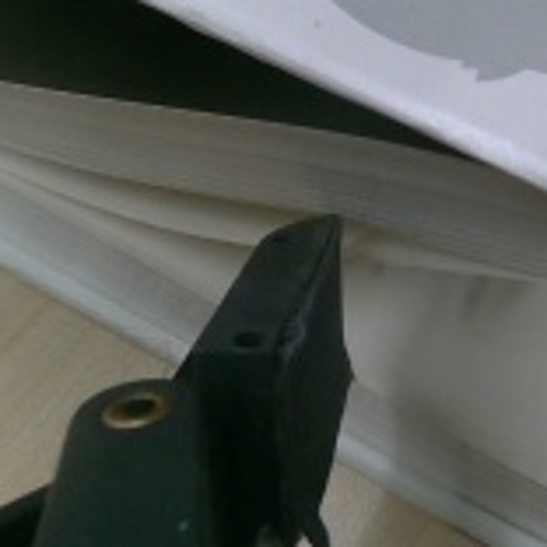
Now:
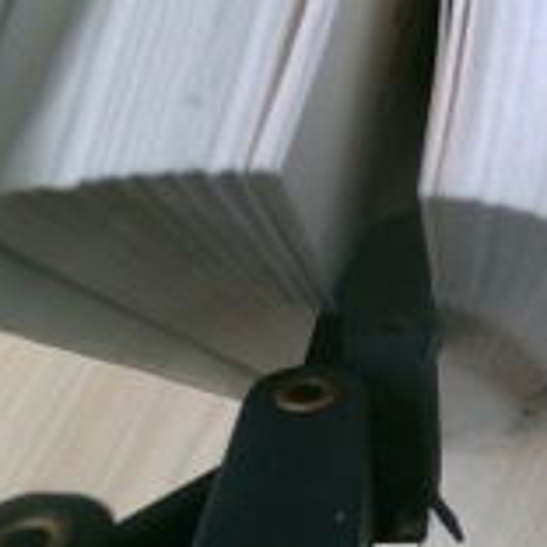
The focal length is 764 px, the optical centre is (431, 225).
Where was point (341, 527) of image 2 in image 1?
on the gripper
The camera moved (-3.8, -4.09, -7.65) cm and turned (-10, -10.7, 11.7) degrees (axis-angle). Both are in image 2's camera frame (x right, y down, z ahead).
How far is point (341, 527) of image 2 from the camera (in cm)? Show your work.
Same point in image 1: it moves with the camera, so can't triangulate
Depth by eye ≈ 5.7 cm
